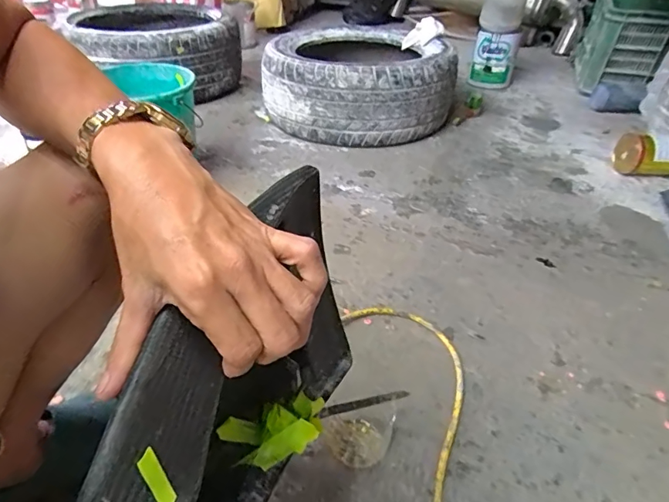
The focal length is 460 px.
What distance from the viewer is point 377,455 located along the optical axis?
59.6cm

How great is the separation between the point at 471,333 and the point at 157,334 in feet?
2.142

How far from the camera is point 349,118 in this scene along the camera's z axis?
1.319 meters

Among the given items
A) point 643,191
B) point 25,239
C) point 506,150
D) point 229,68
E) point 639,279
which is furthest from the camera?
point 229,68

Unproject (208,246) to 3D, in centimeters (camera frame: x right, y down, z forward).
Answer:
(-6.2, -0.2, 21.8)

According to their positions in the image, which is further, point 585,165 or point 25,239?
point 585,165

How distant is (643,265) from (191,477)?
3.417 ft

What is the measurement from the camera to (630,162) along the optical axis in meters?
1.313

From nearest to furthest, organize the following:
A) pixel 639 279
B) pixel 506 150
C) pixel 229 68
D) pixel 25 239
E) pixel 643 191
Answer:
pixel 25 239 < pixel 639 279 < pixel 643 191 < pixel 506 150 < pixel 229 68

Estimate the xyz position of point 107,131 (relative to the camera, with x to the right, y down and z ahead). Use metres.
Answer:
(-0.129, -0.068, 0.250)

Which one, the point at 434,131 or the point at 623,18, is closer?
the point at 434,131

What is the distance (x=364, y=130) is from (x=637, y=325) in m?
0.823

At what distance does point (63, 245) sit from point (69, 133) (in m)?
0.090

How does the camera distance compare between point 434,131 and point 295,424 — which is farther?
point 434,131

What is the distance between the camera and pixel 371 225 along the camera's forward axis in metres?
1.054

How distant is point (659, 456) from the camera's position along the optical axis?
63.9cm

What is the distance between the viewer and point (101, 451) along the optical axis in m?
0.219

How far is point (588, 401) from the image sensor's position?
2.288 feet

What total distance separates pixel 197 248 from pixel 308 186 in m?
0.124

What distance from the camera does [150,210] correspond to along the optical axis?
0.743 ft

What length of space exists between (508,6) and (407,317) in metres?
1.519

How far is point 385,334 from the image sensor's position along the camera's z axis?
781mm

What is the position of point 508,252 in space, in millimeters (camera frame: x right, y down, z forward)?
(366, 4, 1001)
